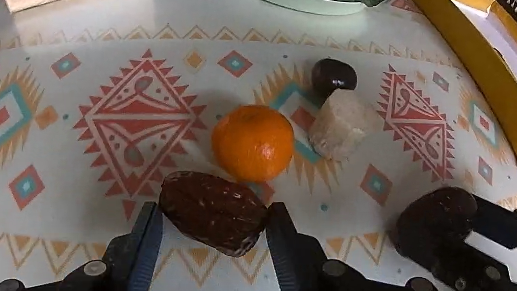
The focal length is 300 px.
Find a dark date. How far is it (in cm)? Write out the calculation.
Position in the image: (216, 218)
Edge pixels: (161, 185), (261, 232)
Apparent size = √((261 - 161)² + (232 - 185)²) = 110 px
Real size ≈ 4.3 cm
Distance from the camera = focal length · real size / apparent size = 300 · 4.3 / 110 = 11.7 cm
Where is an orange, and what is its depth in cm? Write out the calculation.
Position in the image: (253, 143)
Edge pixels: (225, 114), (282, 171)
Apparent size = √((282 - 225)² + (171 - 114)²) = 81 px
Real size ≈ 3.4 cm
Distance from the camera = focal length · real size / apparent size = 300 · 3.4 / 81 = 12.6 cm
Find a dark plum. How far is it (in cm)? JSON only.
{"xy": [333, 77], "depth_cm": 16.3}
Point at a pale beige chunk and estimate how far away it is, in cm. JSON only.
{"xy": [343, 122], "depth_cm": 13.0}
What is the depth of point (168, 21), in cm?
21.5
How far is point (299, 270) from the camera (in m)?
0.077
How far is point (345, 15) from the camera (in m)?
0.246
